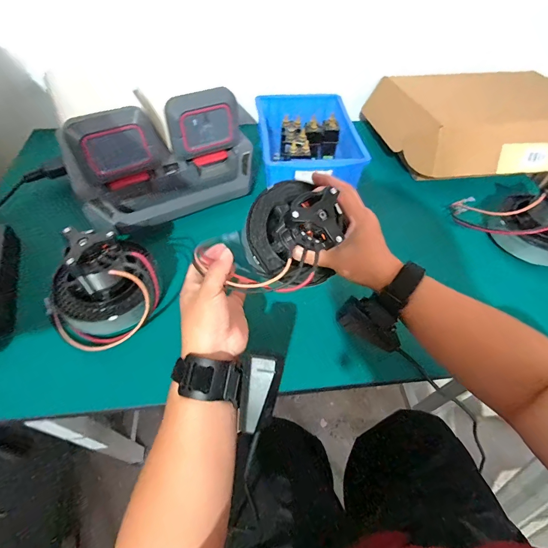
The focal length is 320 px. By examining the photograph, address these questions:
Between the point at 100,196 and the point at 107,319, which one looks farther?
the point at 100,196

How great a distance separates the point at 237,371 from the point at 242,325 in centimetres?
5.9

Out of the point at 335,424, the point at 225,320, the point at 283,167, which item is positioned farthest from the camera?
the point at 335,424

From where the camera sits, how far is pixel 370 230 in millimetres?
338

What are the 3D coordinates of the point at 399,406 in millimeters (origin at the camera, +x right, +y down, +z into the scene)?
(410, 434, 1056)

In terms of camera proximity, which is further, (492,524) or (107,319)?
(492,524)

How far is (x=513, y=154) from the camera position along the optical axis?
1.890 ft

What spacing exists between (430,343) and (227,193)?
1.237 ft

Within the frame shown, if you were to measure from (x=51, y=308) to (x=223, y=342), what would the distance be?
10.16 inches

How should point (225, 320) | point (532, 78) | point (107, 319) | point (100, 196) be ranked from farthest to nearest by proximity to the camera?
point (532, 78)
point (100, 196)
point (107, 319)
point (225, 320)

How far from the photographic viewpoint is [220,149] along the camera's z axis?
521 millimetres

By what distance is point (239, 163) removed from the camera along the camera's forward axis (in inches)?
21.51

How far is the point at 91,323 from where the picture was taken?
38.0 centimetres

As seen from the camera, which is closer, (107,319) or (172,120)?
(107,319)

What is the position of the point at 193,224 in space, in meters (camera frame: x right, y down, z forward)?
(-0.134, -0.083, 0.539)

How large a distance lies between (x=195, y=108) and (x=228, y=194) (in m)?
0.135

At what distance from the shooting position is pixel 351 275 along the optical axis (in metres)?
0.340

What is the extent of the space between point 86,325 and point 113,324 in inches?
1.30

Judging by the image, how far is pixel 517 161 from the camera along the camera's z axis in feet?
1.912

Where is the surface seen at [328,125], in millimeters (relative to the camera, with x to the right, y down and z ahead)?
(101, -274, 594)

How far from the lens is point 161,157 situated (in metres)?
0.499

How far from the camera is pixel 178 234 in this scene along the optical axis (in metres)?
0.521

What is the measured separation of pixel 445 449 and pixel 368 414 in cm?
51.3
